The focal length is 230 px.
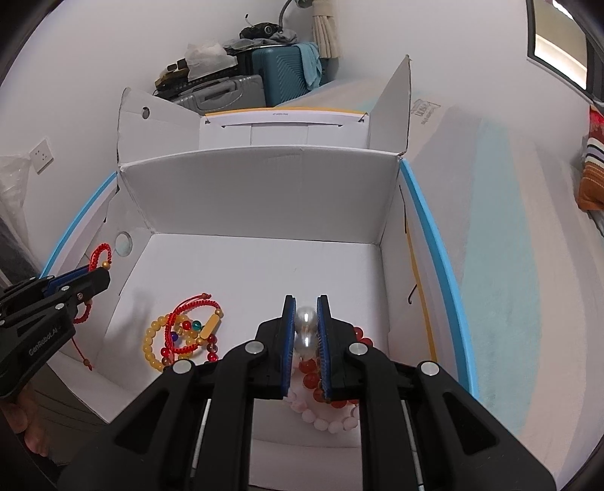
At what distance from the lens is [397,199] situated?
0.203m

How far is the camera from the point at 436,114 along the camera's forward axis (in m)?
0.693

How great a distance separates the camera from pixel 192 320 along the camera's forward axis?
206 mm

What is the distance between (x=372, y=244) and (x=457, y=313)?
0.185 metres

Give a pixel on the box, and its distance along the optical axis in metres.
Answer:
(264, 196), 0.241 metres

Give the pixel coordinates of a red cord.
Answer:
[181,332]

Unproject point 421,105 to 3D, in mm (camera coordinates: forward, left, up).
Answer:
(733, -453, 564)

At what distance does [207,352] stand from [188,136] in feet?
1.282

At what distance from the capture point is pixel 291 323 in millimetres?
97

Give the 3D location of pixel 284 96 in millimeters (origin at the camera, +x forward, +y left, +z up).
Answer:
(863, 106, 650)

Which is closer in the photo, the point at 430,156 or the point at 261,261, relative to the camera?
the point at 261,261

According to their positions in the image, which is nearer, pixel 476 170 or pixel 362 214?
pixel 362 214

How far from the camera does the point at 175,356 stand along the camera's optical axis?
6.89 inches

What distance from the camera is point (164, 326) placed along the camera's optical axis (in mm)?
205

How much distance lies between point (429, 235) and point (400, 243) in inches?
2.42

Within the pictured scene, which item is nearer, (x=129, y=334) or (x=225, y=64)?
(x=129, y=334)

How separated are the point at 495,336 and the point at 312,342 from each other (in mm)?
220

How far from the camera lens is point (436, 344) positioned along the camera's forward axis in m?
0.105

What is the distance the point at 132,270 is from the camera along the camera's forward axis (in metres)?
0.254
